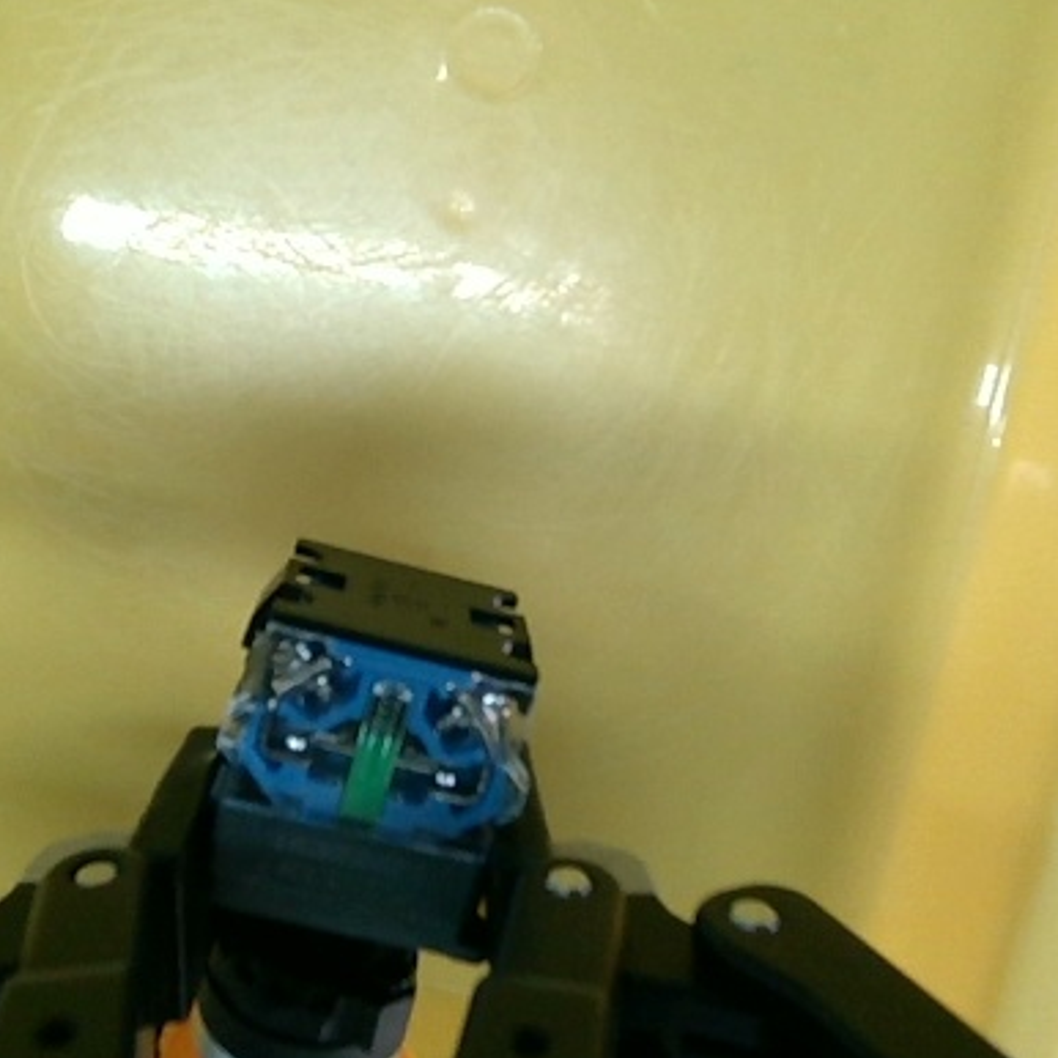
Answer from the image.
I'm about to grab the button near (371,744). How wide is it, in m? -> 0.036 m
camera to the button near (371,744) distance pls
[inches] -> 5.2 in
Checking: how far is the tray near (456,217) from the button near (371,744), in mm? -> 98 mm
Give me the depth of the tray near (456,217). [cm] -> 19.1 cm
